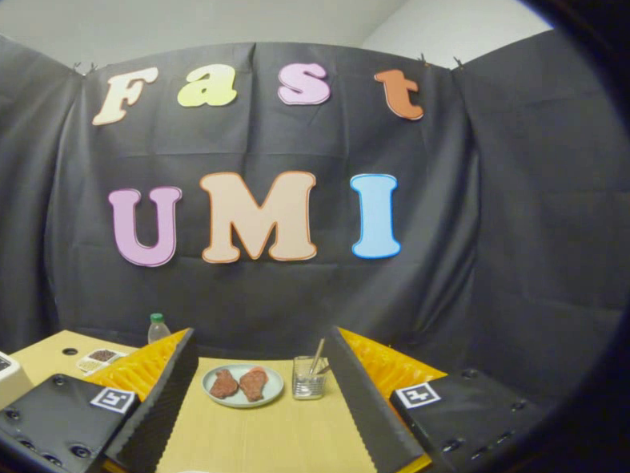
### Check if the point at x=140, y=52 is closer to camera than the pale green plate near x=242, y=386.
No.

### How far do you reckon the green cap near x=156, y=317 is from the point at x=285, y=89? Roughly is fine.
About 0.96 m.

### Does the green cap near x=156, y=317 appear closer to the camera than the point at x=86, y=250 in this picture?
Yes.

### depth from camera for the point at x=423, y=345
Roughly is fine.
About 0.91 m.

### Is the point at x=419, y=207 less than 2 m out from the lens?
Yes.

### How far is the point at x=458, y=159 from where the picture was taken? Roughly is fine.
About 0.91 m.

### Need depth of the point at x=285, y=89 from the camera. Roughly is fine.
About 0.84 m.

